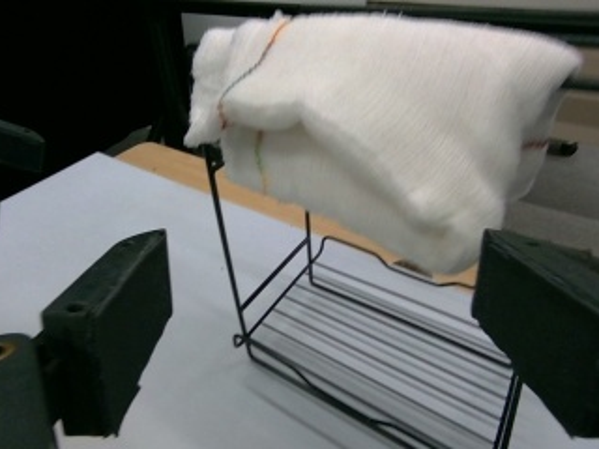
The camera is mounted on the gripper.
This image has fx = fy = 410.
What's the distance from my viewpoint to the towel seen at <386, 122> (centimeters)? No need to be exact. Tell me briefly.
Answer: The towel seen at <386, 122> sits about 14 cm away.
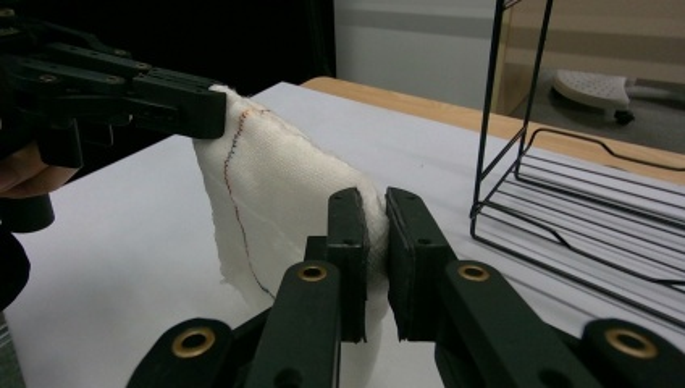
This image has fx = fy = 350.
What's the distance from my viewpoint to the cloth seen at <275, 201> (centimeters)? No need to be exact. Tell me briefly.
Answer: The cloth seen at <275, 201> sits about 16 cm away.
